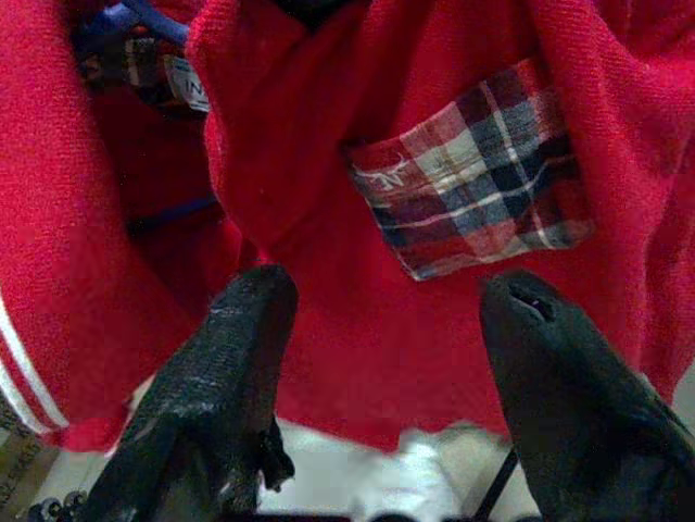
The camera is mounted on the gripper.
How far are the spot at (597, 502) and the spot at (103, 34) from each other (cm)? Return JSON.
=> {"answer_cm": 16.0}
From the camera's point of view, which is nearer: the spot at (597, 502) or the plaid pocket near (472, 181)? Return JSON.
=> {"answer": "spot at (597, 502)"}
What's the distance between the spot at (393, 84) and the plaid pocket near (472, 181) (cm)? Return JSON.
=> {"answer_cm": 4.2}
the depth at the spot at (444, 476) (cm)? Return JSON.
=> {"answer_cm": 63.8}
Taking 30 centimeters as the threshold, is the spot at (361, 66) beyond it from the camera? Return JSON.
=> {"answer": false}
What depth does the camera see the spot at (393, 84) at (cm)? Return JSON.
=> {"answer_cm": 13.5}
